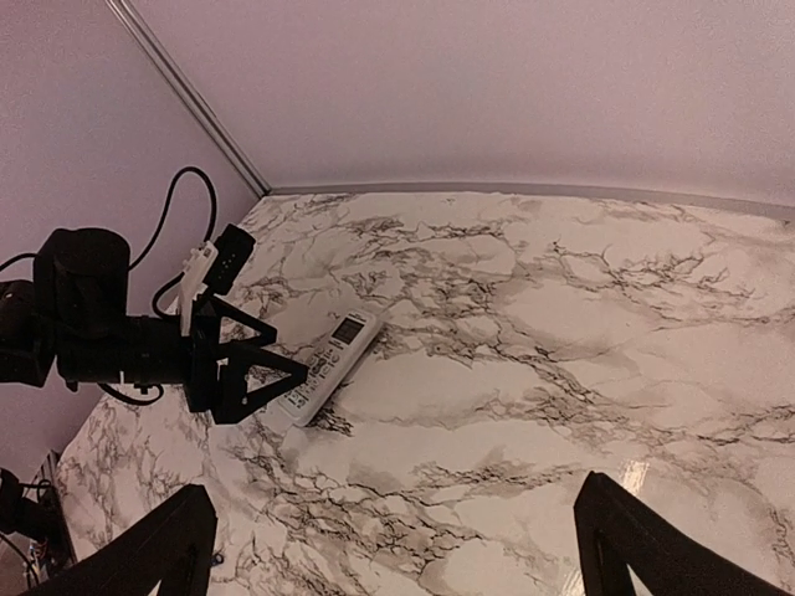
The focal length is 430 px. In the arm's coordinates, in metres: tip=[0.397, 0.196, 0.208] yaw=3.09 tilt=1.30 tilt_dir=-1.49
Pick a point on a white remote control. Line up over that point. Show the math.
White remote control: at (336, 356)
Going straight down, the gripper lands at: (532, 581)
Offset right in the image ≈ -0.144 m
Offset up in the image ≈ 0.221 m
Image right, in the arm's axes = (cos(yaw), sin(yaw)) = (cos(3.09), sin(3.09)) = (-0.999, 0.052)
Image up, in the arm's axes = (-sin(yaw), cos(yaw)) = (-0.052, -0.999)
Move = offset right · image right + offset up · image up = -0.144 · (-0.999, 0.052) + 0.221 · (-0.052, -0.999) = (0.132, -0.228) m
Target = tip + move = (0.397, 0.196) + (0.132, -0.228) = (0.529, -0.032) m
Length of the move = √(0.132² + (-0.228)²) = 0.263 m
Lined up before the move (within 0.02 m)? 0.263 ≥ 0.02, so no
